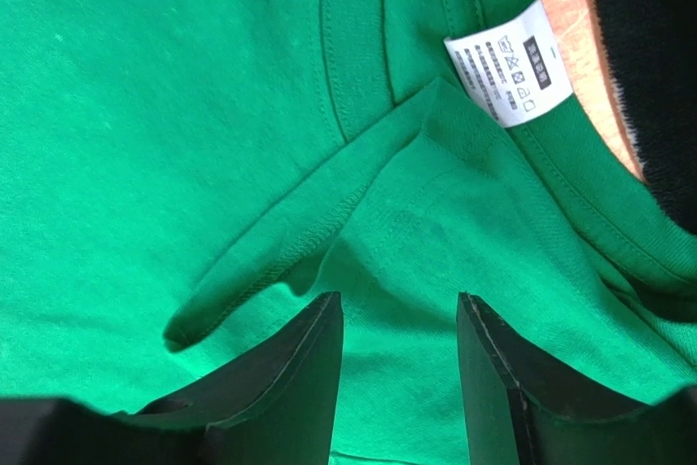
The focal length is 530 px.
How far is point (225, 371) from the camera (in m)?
0.09
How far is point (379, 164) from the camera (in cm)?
17.7
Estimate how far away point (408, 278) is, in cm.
19.1
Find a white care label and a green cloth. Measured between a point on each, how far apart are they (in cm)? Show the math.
White care label: pixel (506, 58), depth ~ 15.1 cm
Green cloth: pixel (195, 146), depth ~ 18.5 cm
Gap across the image ~ 10.5 cm
Depth gap = 18.5 - 15.1 = 3.4 cm
Straight-line distance = sqrt(gap across the image**2 + depth gap**2) = sqrt(10.5**2 + 3.4**2) = 11.0 cm
